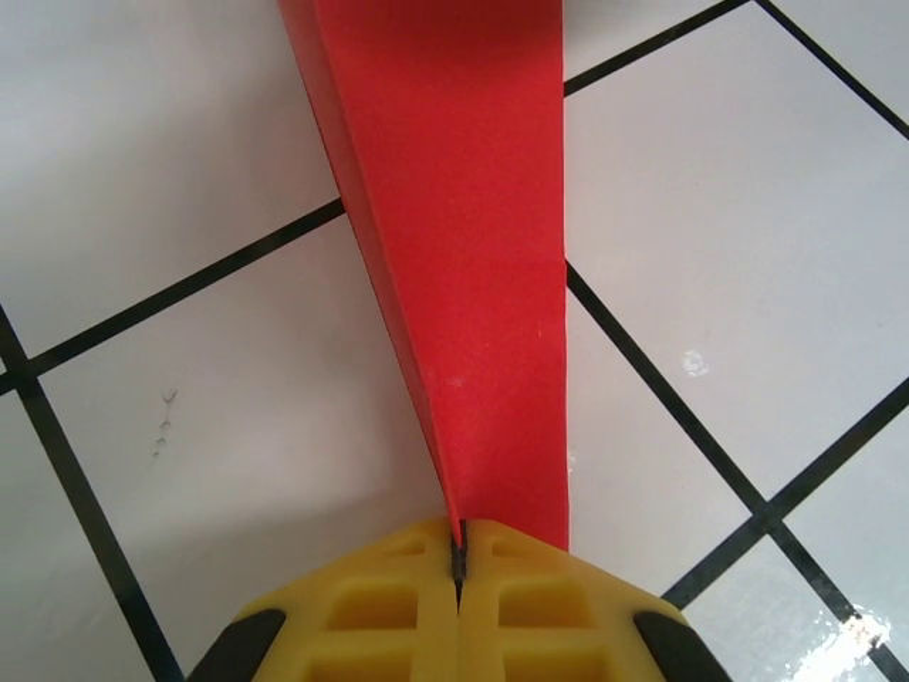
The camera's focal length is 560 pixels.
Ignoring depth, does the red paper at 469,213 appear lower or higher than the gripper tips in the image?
higher

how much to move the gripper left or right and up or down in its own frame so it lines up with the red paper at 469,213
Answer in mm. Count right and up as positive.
[2, 45]

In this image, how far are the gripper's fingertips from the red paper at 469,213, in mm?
64

